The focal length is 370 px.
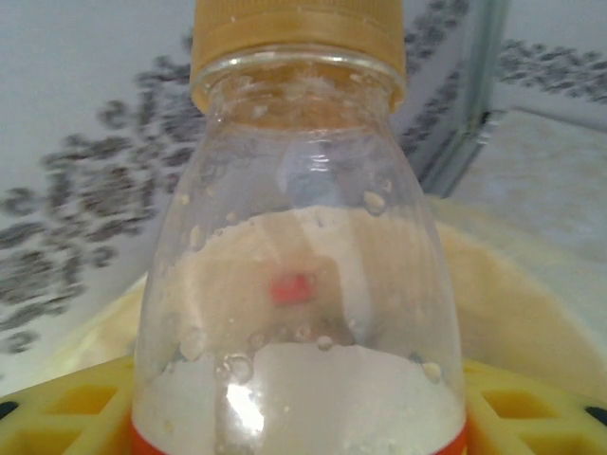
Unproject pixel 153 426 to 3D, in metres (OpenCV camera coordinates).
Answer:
(-0.022, 0.030, 0.057)

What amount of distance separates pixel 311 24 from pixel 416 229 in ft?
0.143

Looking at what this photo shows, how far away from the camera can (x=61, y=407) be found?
0.064 metres

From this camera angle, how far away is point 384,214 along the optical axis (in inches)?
2.53

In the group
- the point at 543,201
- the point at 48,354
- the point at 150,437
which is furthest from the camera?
the point at 543,201

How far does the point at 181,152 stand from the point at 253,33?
0.540 ft

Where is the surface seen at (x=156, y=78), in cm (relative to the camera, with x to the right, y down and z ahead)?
(-7.3, -7.9, 19.2)

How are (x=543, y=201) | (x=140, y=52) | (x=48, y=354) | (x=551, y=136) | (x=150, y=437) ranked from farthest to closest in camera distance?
(x=551, y=136) → (x=543, y=201) → (x=48, y=354) → (x=140, y=52) → (x=150, y=437)

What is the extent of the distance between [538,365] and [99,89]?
0.245 m

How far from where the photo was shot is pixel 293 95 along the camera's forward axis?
71mm

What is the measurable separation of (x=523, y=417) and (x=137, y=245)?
21.6 centimetres

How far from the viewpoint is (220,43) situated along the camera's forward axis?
0.076 meters

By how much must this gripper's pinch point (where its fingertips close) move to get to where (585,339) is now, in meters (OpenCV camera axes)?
(0.109, 0.007, 0.047)

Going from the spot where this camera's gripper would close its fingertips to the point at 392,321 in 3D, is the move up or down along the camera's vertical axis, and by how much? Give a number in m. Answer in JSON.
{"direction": "up", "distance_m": 0.020}

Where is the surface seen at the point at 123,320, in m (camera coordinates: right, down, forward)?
(-0.096, 0.050, 0.206)

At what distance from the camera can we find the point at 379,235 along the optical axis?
2.47 inches

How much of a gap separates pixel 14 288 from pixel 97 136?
8.7 centimetres

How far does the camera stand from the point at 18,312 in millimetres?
191

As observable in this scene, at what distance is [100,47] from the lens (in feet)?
0.542

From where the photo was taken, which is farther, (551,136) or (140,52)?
(551,136)

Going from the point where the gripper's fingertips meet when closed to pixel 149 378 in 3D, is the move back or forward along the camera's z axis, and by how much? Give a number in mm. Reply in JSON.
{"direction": "back", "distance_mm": 33}

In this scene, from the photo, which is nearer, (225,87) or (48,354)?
(225,87)

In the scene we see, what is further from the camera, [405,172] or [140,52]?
[140,52]

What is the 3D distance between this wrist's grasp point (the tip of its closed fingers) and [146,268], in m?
0.180

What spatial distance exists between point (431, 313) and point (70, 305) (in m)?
0.217

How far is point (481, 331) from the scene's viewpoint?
211mm

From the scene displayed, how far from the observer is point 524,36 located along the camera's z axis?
49.0 cm
